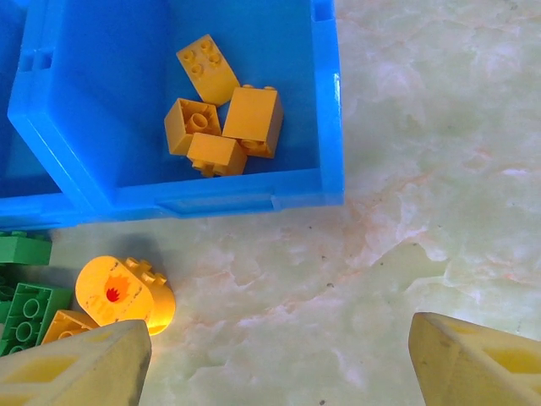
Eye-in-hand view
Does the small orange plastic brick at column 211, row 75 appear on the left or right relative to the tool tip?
left
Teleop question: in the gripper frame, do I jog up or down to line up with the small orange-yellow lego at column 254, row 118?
up
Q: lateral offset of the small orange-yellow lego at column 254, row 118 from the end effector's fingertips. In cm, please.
1.4 cm left
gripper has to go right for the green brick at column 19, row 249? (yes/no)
no
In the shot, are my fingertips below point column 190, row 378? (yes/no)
no
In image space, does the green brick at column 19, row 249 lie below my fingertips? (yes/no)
no
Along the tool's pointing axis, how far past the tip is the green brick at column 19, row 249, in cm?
13.6 cm
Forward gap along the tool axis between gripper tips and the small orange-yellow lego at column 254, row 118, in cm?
15.9 cm
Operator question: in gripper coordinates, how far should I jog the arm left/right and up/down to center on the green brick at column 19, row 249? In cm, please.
18.9 cm left, 6.0 cm down
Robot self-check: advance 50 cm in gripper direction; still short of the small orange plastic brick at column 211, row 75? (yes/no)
no
